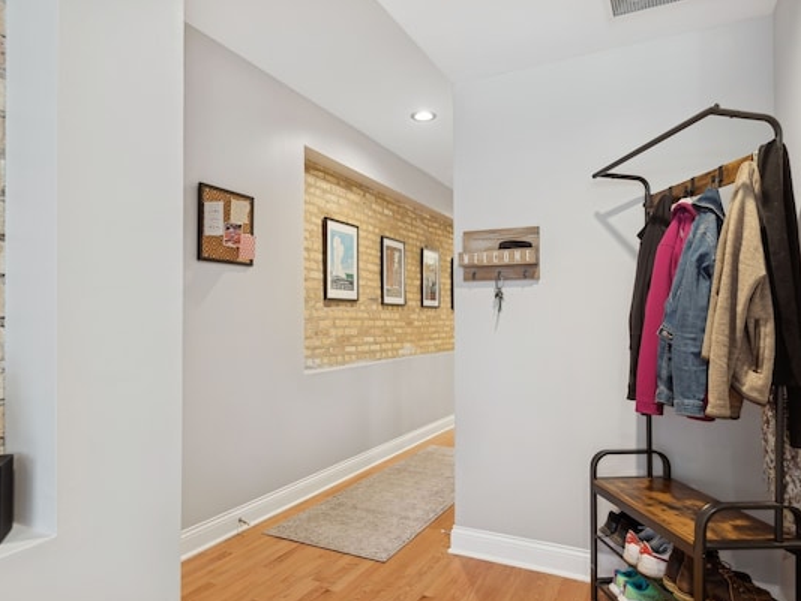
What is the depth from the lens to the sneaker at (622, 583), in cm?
198.9
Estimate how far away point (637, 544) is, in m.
1.899
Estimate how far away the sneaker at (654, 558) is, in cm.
179.8
